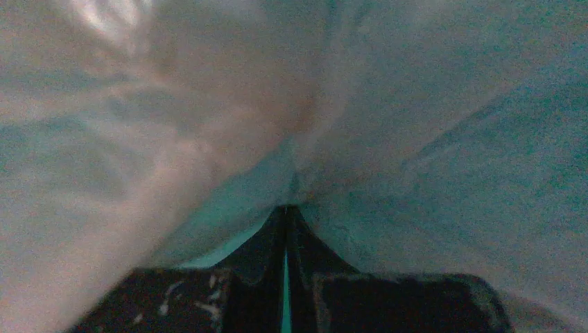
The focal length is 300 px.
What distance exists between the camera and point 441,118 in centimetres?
14.2

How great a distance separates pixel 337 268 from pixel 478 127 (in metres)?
0.110

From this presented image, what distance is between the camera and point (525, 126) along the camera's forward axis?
5.50 inches

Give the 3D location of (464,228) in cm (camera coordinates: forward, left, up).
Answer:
(15.6, -9.0, -3.2)

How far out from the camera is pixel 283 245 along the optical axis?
0.093 meters

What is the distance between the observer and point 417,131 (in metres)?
0.145

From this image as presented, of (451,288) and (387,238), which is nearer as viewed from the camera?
(451,288)

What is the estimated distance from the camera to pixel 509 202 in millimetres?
150

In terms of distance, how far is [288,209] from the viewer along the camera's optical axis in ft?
0.439

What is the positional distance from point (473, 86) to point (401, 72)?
0.034 metres

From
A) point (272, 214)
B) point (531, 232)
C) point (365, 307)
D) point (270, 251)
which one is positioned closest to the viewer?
point (365, 307)

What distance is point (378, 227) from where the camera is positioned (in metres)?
0.160

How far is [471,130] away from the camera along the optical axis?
0.142 m

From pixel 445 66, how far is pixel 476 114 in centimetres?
2.7

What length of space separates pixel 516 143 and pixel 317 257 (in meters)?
0.121

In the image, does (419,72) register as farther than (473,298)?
Yes

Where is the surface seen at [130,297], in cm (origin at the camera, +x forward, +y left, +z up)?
(3.2, 1.7, -1.4)

